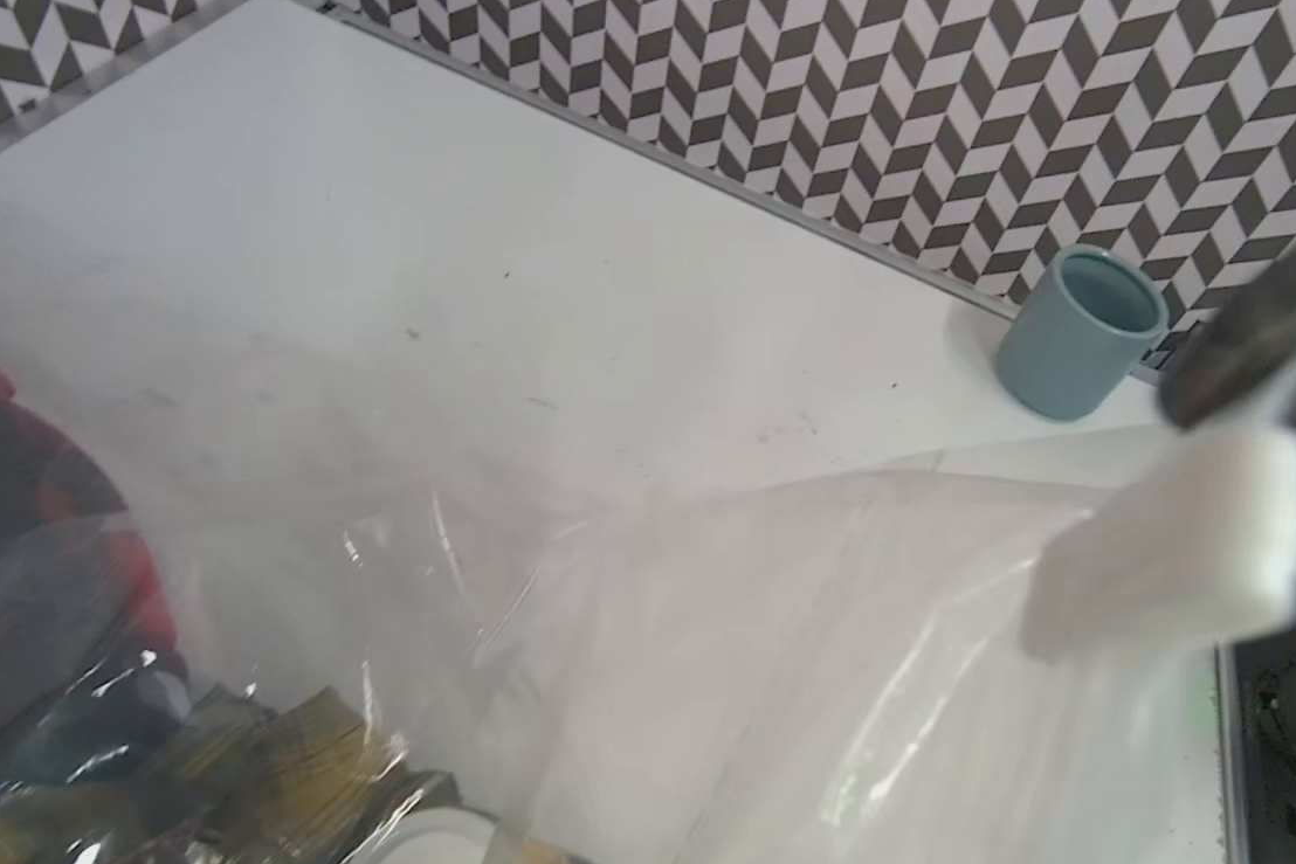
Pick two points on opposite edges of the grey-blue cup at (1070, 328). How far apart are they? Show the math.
Real span: about 6.8 cm
Edges: (1029, 296), (1127, 374)
Apparent span = sqrt((1127 - 1029)^2 + (374 - 296)^2) = 125 px
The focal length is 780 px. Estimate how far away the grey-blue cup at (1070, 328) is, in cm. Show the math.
Depth = focal length * real span / apparent span = 780 * 6.8 / 125 = 42.4 cm
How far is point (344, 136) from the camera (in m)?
0.504
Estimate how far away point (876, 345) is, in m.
0.496
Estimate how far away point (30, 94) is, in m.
0.440
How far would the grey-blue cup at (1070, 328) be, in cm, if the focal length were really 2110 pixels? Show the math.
Depth = focal length * real span / apparent span = 2110 * 6.8 / 125 = 114.8 cm
